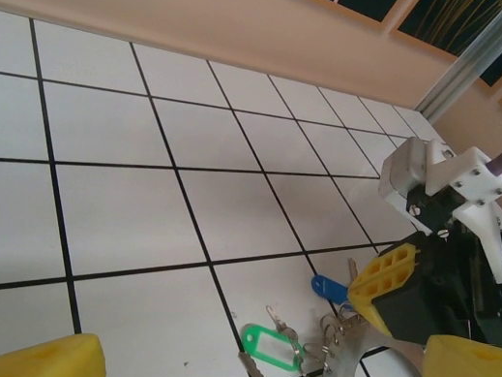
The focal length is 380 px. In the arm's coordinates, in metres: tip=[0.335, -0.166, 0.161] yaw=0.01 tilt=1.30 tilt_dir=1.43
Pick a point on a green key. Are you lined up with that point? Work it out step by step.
Green key: at (271, 347)
Spot straight below the gripper: below the picture
Gap right in the picture ≈ 0.086 m
Gap up in the picture ≈ 0.087 m
Picture right, in the arm's axes = (cos(yaw), sin(yaw)) = (cos(0.01), sin(0.01)) = (1.000, 0.010)
Picture up, in the arm's axes = (-sin(yaw), cos(yaw)) = (-0.010, 1.000)
Move = gap right * picture right + gap up * picture up = 0.086 * (1.000, 0.010) + 0.087 * (-0.010, 1.000) = (0.085, 0.088) m
New position = tip + move = (0.335, -0.166) + (0.085, 0.088) = (0.420, -0.078) m
Length of the move = sqrt(0.085^2 + 0.088^2) = 0.122 m
Lined up (within 0.02 m)? 0.122 >= 0.02, so no
